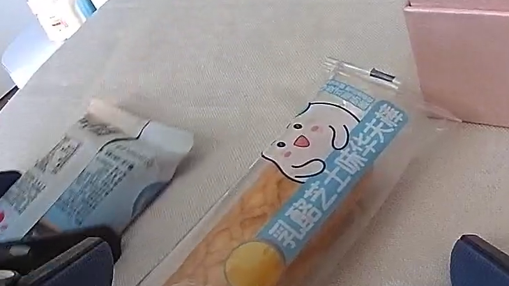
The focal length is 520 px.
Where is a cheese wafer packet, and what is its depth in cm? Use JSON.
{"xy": [266, 245], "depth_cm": 14.5}
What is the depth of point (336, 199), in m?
0.152
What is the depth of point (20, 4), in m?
1.595
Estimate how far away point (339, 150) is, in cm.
16.0
